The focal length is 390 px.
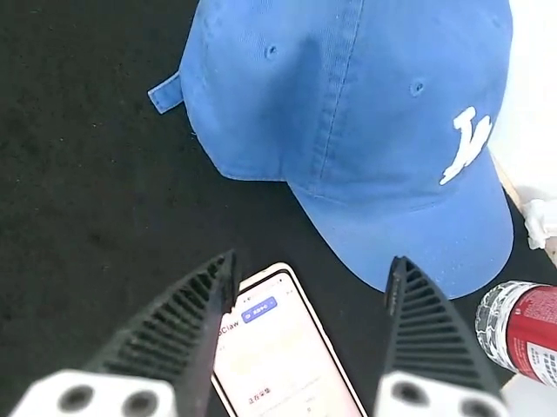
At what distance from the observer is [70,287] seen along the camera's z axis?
9.03 inches

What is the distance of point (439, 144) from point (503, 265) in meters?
0.12

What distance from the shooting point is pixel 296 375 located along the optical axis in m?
0.24

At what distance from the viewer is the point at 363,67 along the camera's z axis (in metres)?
0.16

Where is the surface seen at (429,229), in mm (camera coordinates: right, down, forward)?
(95, 16, 240)

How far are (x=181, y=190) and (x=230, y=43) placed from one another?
9.6cm

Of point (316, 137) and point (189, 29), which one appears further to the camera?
point (189, 29)

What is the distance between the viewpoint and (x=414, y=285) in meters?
0.11

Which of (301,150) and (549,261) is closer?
(301,150)

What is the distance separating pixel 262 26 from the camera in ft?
0.56

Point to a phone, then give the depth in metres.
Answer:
(287,356), 0.240 metres

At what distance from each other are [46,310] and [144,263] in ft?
0.20

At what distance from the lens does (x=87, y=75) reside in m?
0.23

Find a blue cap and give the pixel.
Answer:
[348,114]

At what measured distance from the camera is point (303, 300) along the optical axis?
24.6 centimetres

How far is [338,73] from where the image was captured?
0.17 metres

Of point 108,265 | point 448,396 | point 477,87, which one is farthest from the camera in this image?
point 108,265

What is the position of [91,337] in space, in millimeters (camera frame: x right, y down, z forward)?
(-105, 78, 230)

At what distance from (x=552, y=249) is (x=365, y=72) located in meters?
0.23
